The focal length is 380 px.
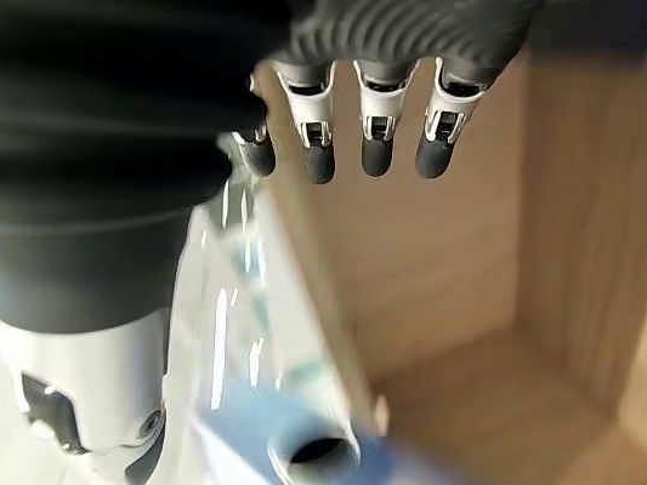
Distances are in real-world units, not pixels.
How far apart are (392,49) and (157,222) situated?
5.6 centimetres

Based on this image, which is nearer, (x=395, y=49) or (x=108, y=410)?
(x=395, y=49)

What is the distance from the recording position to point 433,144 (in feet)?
0.58

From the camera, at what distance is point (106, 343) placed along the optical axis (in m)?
0.09

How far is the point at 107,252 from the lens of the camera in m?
0.07

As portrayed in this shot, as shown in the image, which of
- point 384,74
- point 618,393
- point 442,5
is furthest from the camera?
point 618,393

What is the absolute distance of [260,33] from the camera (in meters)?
0.07

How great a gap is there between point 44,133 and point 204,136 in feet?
0.07

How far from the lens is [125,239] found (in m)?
0.07

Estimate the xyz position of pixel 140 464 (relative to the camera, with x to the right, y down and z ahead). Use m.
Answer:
(-0.072, 0.088, 0.143)

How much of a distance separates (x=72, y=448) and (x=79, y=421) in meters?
0.02

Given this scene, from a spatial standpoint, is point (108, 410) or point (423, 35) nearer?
point (423, 35)

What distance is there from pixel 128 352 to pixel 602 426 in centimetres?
72.9

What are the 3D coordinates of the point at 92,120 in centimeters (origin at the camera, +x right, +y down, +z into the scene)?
(-3.0, -1.6, 4.9)

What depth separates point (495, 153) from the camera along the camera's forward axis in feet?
2.00

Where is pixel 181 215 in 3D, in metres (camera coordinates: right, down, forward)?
(-0.026, -0.005, 0.068)

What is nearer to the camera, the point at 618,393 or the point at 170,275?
the point at 170,275

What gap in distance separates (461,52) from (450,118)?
7.3 centimetres

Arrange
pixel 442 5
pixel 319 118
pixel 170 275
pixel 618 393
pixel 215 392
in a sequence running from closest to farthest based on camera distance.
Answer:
1. pixel 442 5
2. pixel 170 275
3. pixel 319 118
4. pixel 215 392
5. pixel 618 393

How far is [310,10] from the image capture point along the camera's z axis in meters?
0.07

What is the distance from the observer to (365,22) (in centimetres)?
7.2

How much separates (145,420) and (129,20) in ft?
0.40

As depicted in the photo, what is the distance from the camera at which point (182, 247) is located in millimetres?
90
